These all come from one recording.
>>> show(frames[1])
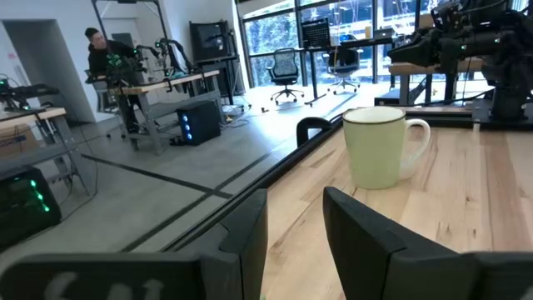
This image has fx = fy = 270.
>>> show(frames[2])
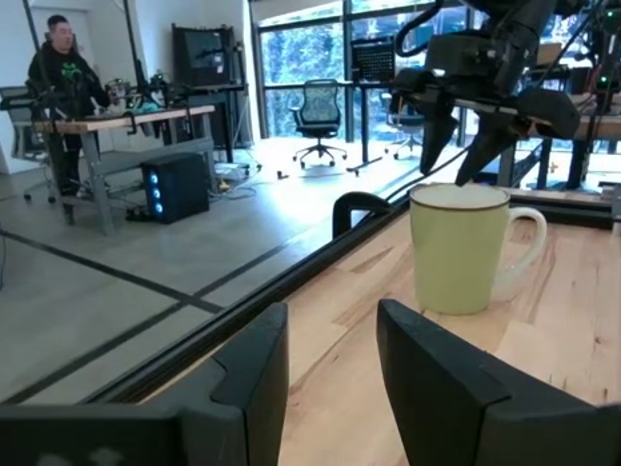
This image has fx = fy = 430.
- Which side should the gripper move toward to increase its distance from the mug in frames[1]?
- left
